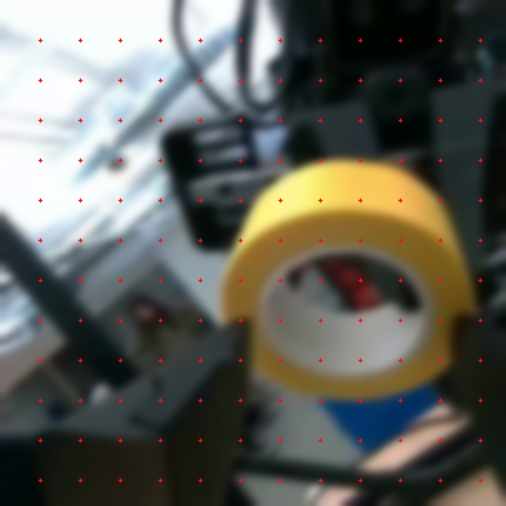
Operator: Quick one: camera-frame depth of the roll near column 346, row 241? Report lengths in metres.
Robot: ~0.097 m
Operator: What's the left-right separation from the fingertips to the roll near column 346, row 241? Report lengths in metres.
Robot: 0.002 m left
